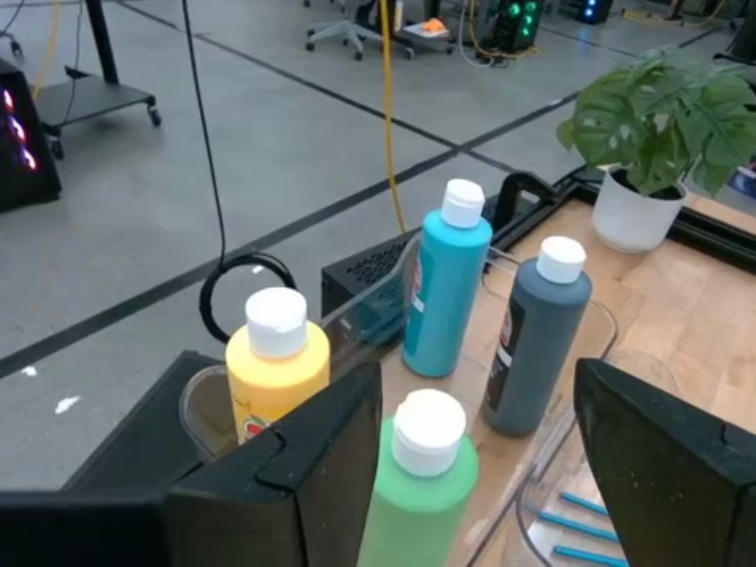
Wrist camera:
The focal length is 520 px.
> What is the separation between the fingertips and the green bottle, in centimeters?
~10.6 centimetres.
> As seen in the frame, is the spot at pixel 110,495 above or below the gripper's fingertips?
Below.
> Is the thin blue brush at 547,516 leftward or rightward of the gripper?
Right.
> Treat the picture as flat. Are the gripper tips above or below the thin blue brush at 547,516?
Above.
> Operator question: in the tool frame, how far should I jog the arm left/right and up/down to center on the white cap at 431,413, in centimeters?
0.9 centimetres left, 6.0 centimetres down.
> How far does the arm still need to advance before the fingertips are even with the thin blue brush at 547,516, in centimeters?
~18.3 centimetres.
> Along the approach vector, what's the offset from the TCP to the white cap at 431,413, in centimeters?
~7.4 centimetres.
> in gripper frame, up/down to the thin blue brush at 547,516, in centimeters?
21.7 centimetres down.
